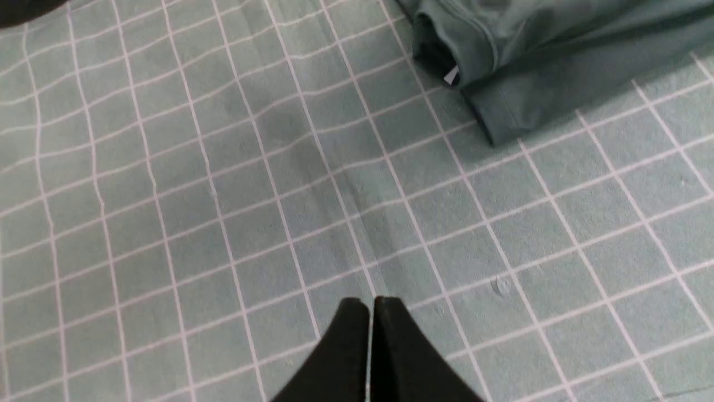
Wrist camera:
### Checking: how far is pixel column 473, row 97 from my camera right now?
14.7 inches

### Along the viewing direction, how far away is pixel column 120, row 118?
17.7 inches

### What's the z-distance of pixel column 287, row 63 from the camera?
17.0 inches

